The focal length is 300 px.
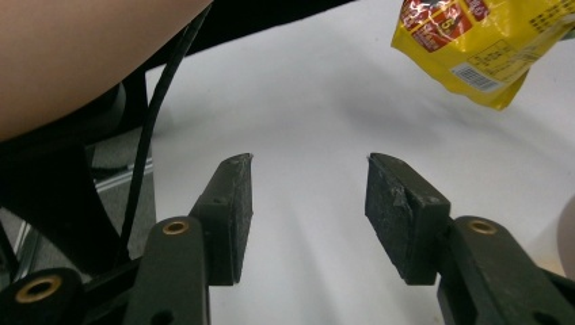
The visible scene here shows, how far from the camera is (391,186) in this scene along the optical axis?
0.084 meters

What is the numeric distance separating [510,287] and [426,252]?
0.024 m

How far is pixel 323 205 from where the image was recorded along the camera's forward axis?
20.8cm

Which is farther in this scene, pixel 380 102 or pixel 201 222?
pixel 380 102

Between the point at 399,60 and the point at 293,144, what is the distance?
151mm

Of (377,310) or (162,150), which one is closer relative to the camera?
(377,310)

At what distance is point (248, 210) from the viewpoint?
98 mm

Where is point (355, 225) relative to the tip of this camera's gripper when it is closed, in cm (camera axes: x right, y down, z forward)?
(3.6, 3.5, 8.0)

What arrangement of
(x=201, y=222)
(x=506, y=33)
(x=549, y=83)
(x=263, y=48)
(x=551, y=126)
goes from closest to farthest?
(x=201, y=222)
(x=506, y=33)
(x=551, y=126)
(x=549, y=83)
(x=263, y=48)

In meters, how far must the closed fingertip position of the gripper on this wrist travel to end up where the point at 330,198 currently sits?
0.102

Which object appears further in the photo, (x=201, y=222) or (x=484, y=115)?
(x=484, y=115)

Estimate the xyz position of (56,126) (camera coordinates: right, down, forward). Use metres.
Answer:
(-0.165, -0.026, 0.210)

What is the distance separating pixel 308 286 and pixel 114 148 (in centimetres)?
143.8

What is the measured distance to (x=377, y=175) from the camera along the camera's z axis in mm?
93

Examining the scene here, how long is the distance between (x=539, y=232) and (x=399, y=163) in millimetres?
139

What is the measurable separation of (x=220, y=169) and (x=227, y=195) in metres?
0.018

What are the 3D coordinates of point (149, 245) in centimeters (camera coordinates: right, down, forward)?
(-2.9, 1.8, 6.3)

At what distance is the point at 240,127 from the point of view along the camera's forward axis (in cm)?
27.9

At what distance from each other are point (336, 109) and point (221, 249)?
0.217 meters

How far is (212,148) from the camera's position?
268 mm

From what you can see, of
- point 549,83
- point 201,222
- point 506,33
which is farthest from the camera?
point 549,83

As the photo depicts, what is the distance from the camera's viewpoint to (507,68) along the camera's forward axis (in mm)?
170

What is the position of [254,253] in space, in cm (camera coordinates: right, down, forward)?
(-2.1, 6.0, 19.4)

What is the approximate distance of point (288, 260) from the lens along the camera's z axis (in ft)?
0.612

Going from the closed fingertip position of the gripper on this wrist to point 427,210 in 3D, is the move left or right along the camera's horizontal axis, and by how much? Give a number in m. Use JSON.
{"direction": "right", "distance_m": 0.025}

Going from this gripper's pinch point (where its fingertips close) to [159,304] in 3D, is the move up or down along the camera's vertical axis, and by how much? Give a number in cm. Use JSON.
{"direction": "down", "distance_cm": 1.7}

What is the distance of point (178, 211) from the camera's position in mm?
229
